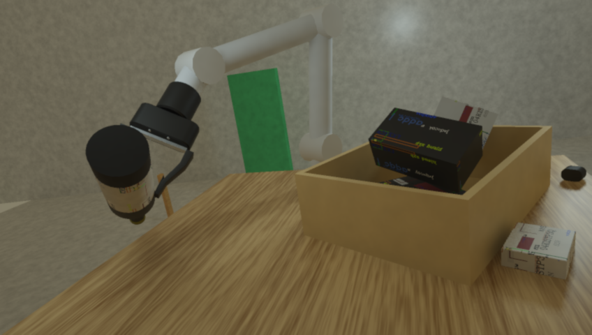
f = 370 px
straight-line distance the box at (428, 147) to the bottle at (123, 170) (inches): 17.2
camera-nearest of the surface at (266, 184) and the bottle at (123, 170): bottle at (123, 170)
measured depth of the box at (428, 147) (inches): 22.6
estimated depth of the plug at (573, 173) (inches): 29.0
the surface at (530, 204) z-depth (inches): 25.6
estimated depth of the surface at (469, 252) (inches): 18.4
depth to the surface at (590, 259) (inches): 19.6
